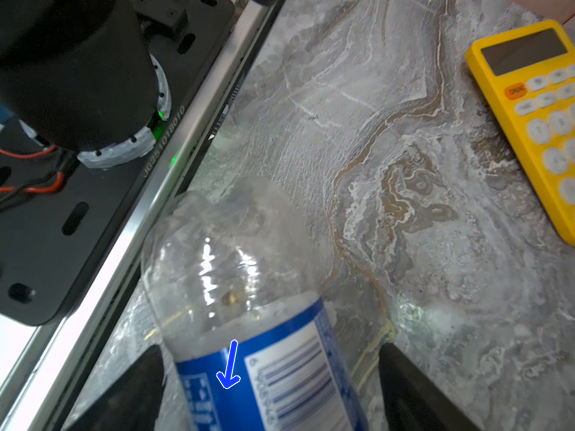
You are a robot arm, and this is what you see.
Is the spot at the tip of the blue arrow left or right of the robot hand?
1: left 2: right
1

